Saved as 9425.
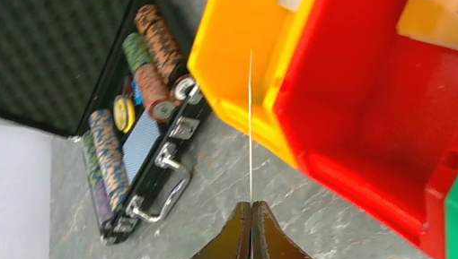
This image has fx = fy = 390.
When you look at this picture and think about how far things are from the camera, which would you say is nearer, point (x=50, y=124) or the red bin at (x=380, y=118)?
the red bin at (x=380, y=118)
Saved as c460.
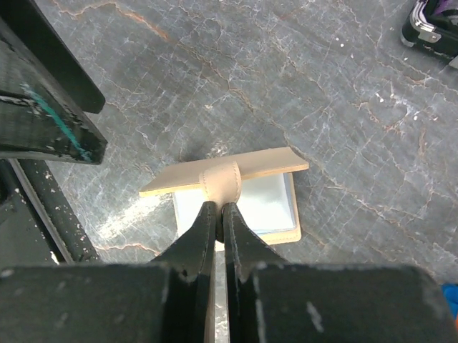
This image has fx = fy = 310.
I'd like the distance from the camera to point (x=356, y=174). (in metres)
about 0.26m
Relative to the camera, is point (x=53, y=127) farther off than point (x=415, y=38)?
no
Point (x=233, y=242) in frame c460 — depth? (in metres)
about 0.09m
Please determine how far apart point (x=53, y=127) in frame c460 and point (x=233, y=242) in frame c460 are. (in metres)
about 0.09m
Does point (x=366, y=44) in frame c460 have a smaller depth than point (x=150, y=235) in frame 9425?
yes
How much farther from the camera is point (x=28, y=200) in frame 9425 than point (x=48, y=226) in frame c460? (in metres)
0.68m
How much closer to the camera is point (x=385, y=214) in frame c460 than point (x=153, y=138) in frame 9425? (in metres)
0.23m
